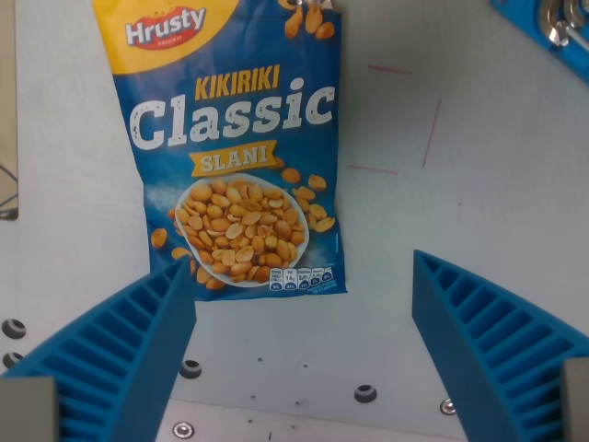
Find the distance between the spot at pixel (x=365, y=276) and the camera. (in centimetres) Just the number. 32.6
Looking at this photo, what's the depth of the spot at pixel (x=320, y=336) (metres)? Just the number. 0.343
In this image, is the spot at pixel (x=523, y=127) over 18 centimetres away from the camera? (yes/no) Yes.
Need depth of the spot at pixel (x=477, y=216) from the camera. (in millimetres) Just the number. 310
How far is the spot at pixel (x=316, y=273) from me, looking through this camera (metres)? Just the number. 0.310
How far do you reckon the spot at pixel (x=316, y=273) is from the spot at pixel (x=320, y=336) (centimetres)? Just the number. 5.3
